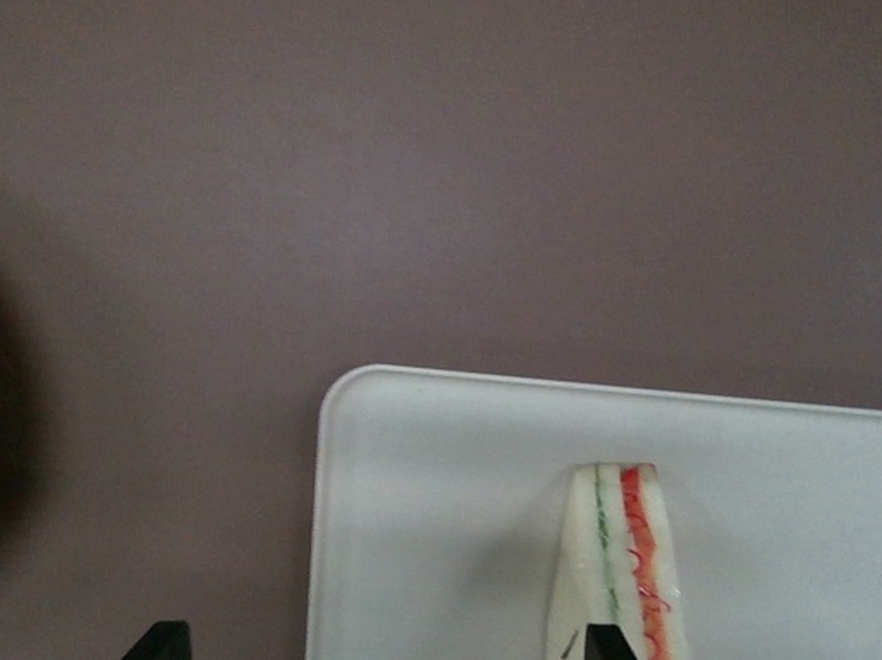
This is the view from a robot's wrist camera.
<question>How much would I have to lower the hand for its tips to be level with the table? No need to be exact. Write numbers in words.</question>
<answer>Twenty-three centimetres.</answer>
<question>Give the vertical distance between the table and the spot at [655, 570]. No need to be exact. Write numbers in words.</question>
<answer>Five centimetres.</answer>
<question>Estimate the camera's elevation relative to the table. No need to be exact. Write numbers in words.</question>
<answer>Thirty-eight centimetres.</answer>
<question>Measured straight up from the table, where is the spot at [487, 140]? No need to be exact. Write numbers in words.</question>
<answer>Zero centimetres.</answer>
